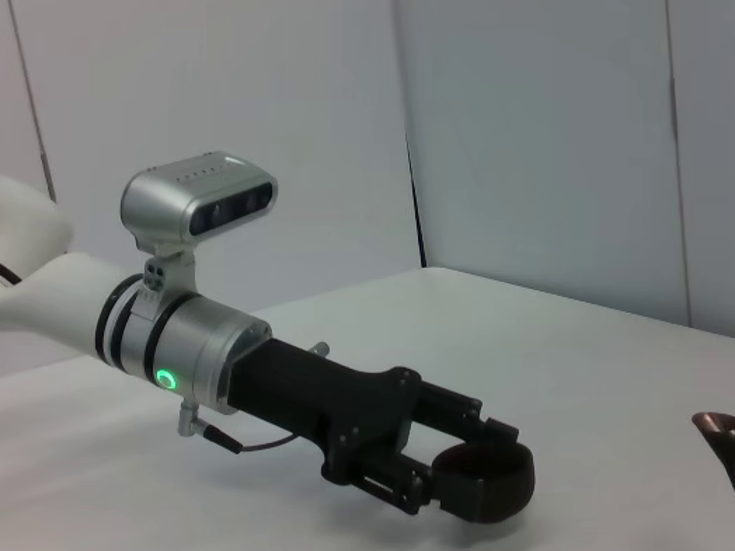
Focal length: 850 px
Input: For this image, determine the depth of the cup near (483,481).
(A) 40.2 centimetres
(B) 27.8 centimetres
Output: A
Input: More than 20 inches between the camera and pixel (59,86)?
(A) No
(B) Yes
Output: B
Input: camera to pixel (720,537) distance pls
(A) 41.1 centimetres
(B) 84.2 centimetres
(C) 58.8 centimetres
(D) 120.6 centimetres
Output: A
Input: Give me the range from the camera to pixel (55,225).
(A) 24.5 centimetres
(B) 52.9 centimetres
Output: B
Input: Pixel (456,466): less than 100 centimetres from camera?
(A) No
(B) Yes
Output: B
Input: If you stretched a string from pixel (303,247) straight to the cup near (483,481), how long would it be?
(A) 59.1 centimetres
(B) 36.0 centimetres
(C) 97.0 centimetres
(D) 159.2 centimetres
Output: A
